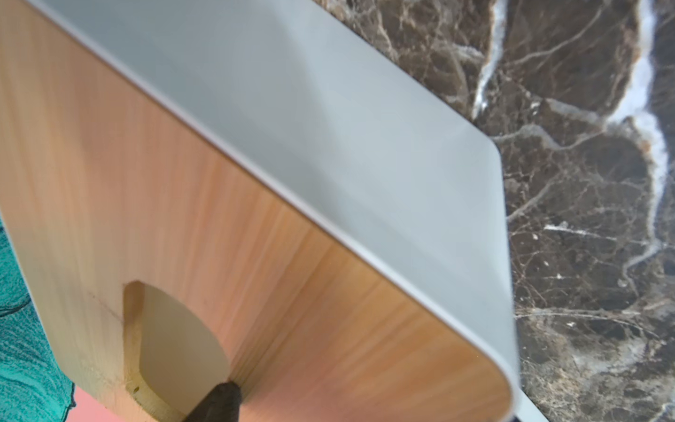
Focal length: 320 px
Q: From the camera's point of view, is point 667,415 or point 567,132 farther away?
A: Point 667,415 is farther.
Q: Please tell me whether point 549,241 or point 642,92 is farther from the camera.
A: Point 549,241.
Q: How far away does point 560,273 sit from the point where this was shot?
A: Somewhere near 13.6 cm.
Q: is the camera less than 30 cm away from point 572,417
A: Yes.
Q: For this image, determine the depth of point 99,267.
A: That's 8.8 cm.
Q: Tell me the distance between point 560,273 and point 642,92.
A: Just about 7.2 cm.
